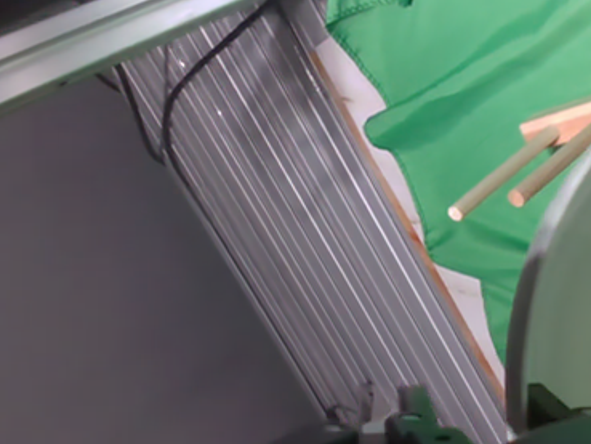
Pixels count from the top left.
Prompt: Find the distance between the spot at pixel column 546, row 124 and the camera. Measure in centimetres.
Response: 37.7 cm

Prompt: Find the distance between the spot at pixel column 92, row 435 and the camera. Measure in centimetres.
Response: 95.6 cm

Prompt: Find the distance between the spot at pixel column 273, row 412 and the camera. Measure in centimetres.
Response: 103.7 cm

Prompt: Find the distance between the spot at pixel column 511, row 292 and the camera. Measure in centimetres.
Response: 51.5 cm

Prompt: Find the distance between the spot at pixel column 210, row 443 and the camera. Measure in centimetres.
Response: 101.4 cm

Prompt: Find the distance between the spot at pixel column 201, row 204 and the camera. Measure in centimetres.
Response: 85.6 cm

